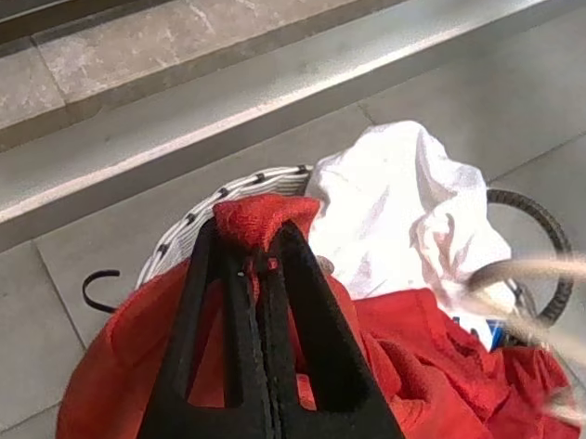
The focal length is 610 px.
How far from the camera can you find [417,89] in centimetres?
115.7

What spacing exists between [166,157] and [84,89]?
196 millimetres

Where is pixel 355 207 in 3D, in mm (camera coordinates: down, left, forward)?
(-12, -54, 577)

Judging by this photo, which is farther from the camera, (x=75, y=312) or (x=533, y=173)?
(x=533, y=173)

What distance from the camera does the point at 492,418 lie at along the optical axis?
516 mm

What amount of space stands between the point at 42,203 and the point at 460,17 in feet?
2.46

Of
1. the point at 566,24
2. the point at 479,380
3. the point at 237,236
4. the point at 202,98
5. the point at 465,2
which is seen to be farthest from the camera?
the point at 566,24

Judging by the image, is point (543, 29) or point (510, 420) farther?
point (543, 29)

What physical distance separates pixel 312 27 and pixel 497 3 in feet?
1.45

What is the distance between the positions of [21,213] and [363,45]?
55.8cm

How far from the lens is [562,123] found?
1.20 meters

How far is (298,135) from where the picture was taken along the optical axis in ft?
3.38

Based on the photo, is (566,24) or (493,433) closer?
(493,433)

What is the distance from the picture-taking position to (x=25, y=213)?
759 millimetres

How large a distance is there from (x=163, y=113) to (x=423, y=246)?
394 mm

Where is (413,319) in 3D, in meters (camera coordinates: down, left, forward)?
(0.081, -0.095, 0.516)

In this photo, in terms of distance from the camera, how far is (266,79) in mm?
870

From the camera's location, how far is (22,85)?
2.154ft

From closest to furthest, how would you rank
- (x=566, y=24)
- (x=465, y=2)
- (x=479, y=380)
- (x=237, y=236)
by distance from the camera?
(x=237, y=236) → (x=479, y=380) → (x=465, y=2) → (x=566, y=24)

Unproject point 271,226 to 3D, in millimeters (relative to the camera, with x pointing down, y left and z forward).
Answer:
(1, 5, 127)

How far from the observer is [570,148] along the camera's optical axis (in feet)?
3.82

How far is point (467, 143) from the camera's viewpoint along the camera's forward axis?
1134 millimetres

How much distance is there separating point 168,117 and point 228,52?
0.11 m
